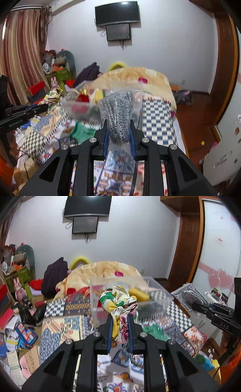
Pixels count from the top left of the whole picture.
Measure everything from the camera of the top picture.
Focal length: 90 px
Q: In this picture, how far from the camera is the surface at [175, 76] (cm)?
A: 148.3 centimeters
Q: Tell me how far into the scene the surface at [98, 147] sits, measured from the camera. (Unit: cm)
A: 7.0 centimeters
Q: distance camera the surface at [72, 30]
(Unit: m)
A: 1.301 meters
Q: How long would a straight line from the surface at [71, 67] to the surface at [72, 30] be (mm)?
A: 812 millimeters
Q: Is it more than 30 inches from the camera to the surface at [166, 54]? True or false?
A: true
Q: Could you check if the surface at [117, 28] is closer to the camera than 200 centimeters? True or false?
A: true
